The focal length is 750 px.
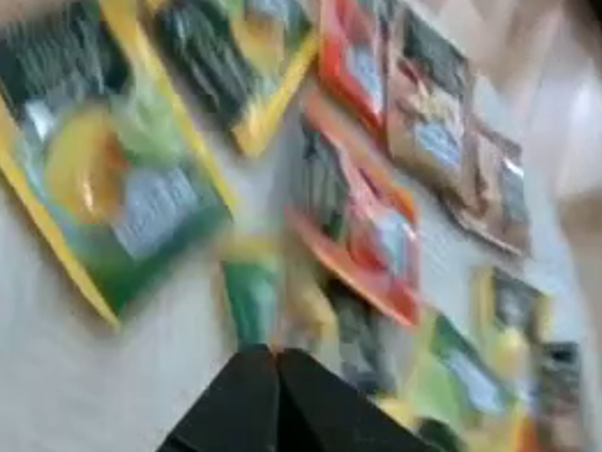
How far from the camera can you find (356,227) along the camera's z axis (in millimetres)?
277

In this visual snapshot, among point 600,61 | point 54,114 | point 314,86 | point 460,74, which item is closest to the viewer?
point 54,114

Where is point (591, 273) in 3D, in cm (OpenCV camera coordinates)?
(17.1, 2.9, 46.4)

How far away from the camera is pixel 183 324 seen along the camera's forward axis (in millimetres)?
202

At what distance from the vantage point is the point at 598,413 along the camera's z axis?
0.404m

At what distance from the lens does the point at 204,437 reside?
0.244ft

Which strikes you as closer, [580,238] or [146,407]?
[146,407]

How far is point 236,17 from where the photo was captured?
0.832 feet

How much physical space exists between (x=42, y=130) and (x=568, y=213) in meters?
0.354

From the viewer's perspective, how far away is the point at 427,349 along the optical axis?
0.958ft

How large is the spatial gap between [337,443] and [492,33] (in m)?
0.401

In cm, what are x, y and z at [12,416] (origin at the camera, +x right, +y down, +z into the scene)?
(-6.4, 4.2, 15.7)

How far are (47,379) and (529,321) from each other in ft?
0.850

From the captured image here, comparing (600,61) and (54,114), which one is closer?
(54,114)

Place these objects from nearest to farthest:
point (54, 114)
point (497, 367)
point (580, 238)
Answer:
point (54, 114) → point (497, 367) → point (580, 238)

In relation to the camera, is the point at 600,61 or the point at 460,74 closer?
the point at 460,74

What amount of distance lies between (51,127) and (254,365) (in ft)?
0.367

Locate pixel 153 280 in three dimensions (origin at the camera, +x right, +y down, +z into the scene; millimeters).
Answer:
(-40, 14, 195)

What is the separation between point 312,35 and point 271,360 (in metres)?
0.208

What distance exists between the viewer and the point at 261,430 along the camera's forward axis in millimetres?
77

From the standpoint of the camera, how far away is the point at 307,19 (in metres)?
0.288

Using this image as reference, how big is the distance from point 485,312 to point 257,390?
0.855 feet

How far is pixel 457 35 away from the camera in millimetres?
401
